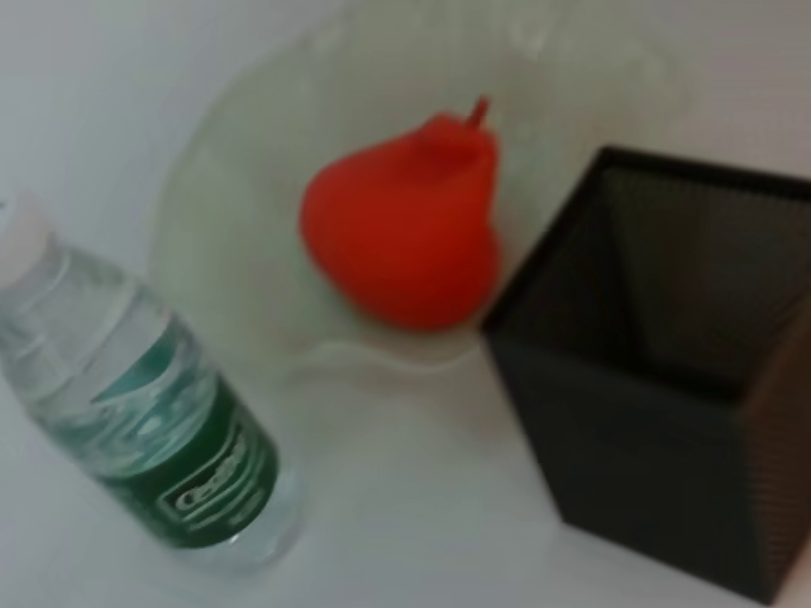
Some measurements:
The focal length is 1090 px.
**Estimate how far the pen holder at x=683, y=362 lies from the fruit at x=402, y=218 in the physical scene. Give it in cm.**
About 11.2 cm.

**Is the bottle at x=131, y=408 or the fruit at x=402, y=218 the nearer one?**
The bottle.

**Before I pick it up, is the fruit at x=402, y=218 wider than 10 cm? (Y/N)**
N.

